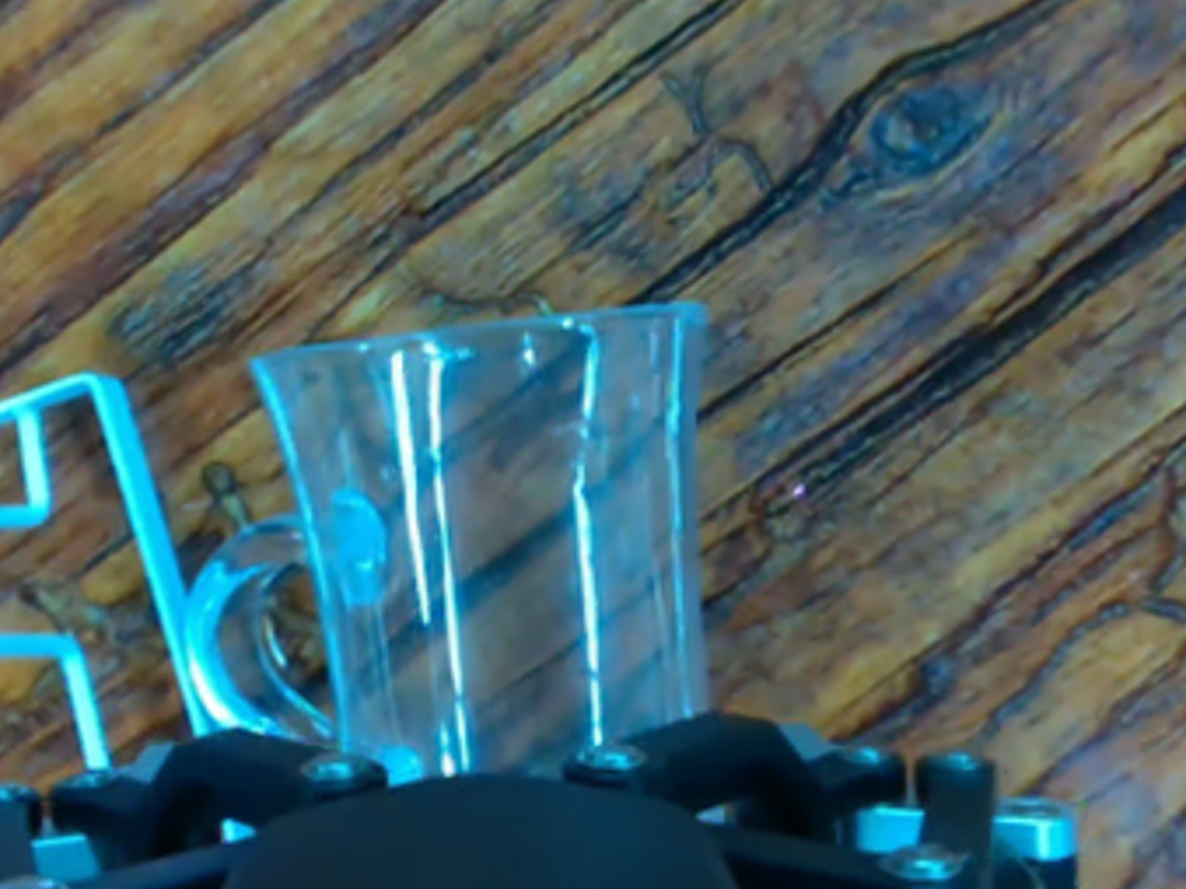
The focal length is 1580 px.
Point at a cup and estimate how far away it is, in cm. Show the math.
Position in the image: (491, 439)
Opposite edges: (229, 542), (694, 542)
Size in the image = 694 - 229 = 465 px
Actual size: about 10.3 cm
Depth = focal length * actual size / size in the image = 1580 * 10.3 / 465 = 35.0 cm
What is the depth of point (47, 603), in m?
0.371
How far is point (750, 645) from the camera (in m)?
0.346
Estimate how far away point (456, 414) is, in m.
0.355
